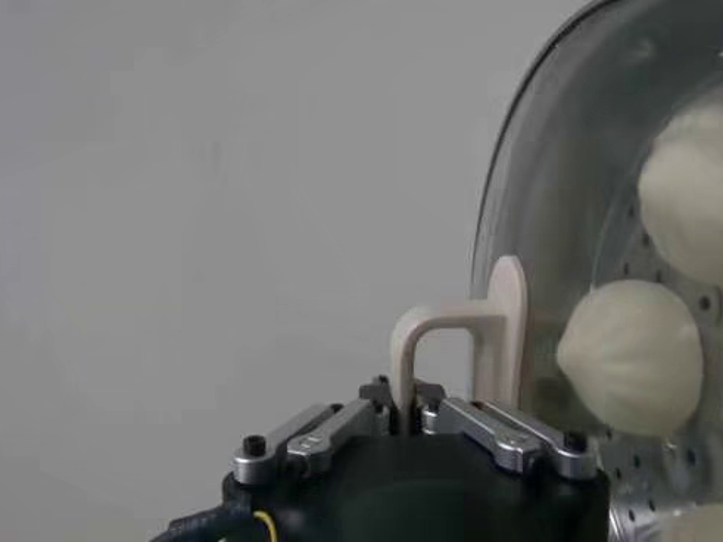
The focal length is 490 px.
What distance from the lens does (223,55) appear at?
0.520 meters

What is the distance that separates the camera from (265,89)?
52.4 cm

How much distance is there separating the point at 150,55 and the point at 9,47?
5.90 inches

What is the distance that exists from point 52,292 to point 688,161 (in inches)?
23.32

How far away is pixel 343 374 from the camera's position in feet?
1.788

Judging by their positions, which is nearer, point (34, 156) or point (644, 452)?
point (644, 452)

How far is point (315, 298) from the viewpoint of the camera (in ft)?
1.770

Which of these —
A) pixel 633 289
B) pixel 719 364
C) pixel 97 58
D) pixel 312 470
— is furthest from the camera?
pixel 97 58

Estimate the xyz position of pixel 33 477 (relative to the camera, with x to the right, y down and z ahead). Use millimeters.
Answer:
(-378, 238, 556)

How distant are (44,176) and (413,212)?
0.402 m

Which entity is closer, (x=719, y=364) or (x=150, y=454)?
(x=719, y=364)

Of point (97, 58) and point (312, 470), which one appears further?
point (97, 58)

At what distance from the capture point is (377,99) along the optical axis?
1.729 feet

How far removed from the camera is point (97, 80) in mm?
521

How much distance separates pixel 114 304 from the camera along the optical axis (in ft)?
1.767

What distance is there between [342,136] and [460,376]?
0.972 feet

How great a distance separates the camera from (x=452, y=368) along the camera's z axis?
54.6 cm

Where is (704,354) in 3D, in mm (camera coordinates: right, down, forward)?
(159, 39, 220)

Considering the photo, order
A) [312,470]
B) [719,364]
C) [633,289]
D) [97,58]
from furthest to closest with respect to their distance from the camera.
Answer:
[97,58]
[633,289]
[719,364]
[312,470]

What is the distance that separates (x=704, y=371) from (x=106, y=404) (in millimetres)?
563

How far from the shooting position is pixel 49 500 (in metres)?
0.558

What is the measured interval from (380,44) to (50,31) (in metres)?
0.349

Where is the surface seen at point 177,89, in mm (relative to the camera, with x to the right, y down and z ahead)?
(-196, -193, 522)
